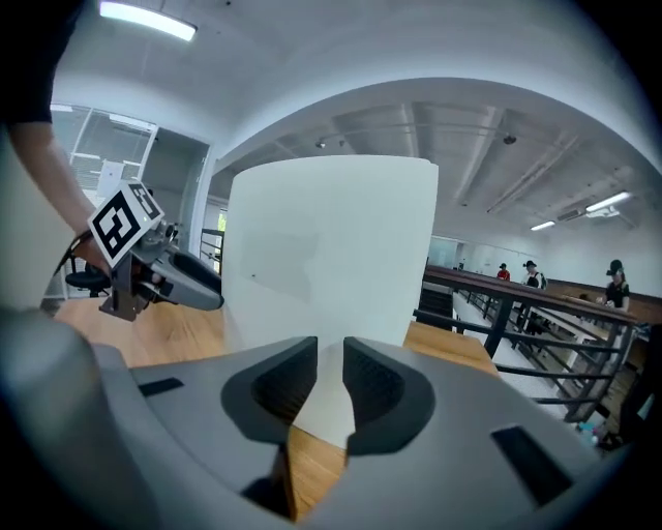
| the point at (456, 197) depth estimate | 184.0 in |
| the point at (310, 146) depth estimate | 137.7 in |
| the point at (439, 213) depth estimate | 216.9 in |
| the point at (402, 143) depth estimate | 118.7 in |
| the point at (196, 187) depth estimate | 74.0 in |
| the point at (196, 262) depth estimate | 7.9 in |
